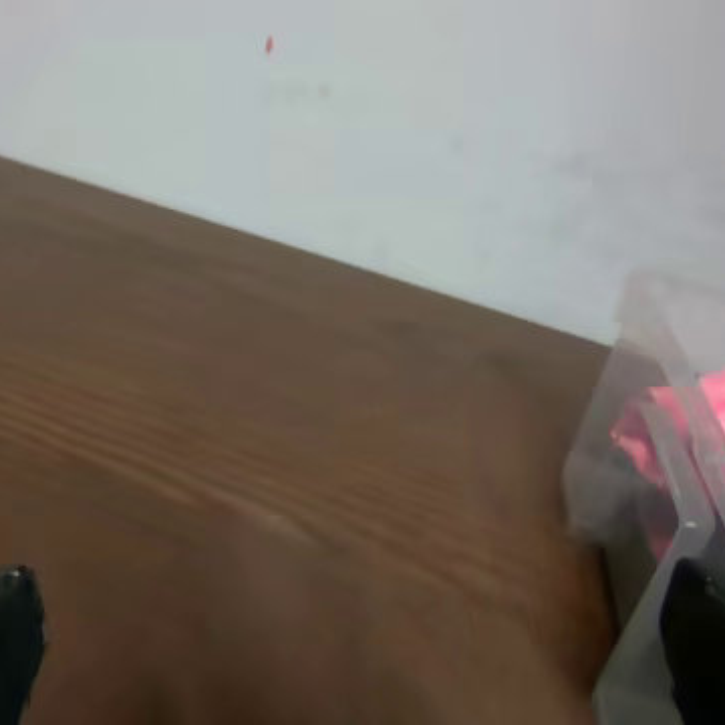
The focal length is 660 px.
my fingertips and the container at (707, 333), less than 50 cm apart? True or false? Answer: True.
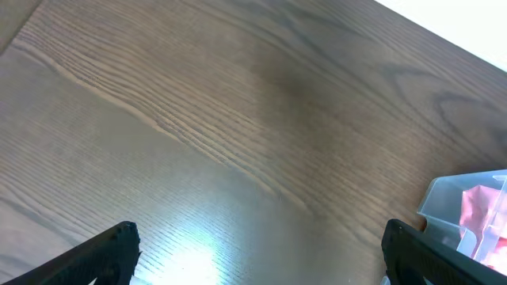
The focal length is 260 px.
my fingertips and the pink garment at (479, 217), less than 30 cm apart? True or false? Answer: False.
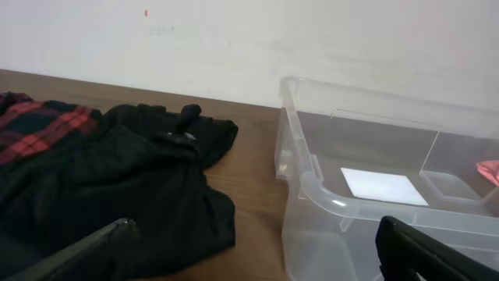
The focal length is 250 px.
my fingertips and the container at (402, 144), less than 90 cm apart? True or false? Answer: True.
